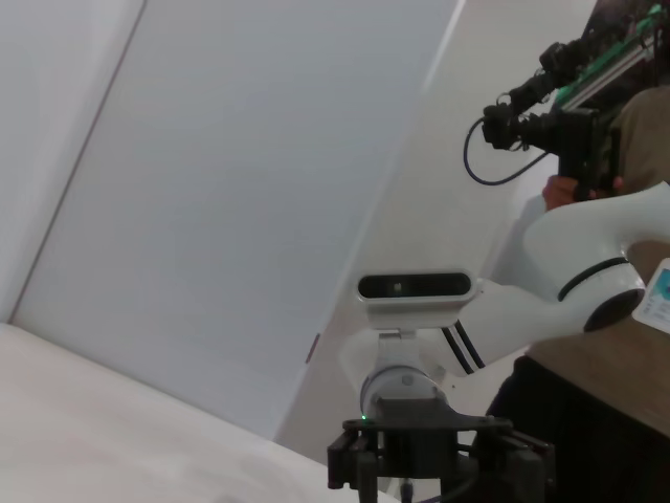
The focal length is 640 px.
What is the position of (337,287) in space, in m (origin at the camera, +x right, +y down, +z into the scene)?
(0.013, 0.045, 0.866)

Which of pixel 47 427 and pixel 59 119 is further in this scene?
pixel 59 119

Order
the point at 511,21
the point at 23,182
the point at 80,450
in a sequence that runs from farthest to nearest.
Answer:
the point at 511,21 > the point at 23,182 > the point at 80,450

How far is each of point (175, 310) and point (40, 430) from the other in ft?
0.943

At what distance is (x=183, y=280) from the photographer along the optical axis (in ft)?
2.820

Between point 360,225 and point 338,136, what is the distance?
12.3 cm

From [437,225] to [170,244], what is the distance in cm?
110.2

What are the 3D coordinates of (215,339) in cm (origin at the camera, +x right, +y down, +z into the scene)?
(-15.2, 11.4, 86.1)

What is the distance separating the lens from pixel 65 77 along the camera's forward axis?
765 millimetres

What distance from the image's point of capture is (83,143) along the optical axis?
2.805 feet

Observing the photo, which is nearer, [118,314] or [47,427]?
[47,427]

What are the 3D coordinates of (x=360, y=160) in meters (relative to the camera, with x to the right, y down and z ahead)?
(0.044, -0.126, 0.856)

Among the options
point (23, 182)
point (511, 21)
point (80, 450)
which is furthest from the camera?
point (511, 21)

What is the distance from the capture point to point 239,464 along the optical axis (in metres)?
0.714

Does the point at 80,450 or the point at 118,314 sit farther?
the point at 118,314

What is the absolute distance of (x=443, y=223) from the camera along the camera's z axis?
1.825m

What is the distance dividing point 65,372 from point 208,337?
18.1 cm

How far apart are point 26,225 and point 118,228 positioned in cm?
11.0

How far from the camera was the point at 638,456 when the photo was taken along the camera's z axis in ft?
2.989

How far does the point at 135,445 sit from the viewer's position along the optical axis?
646 mm

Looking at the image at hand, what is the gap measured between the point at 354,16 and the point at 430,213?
102.9 centimetres

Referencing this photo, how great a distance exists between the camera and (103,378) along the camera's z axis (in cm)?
80.1

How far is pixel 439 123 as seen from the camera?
70.69 inches
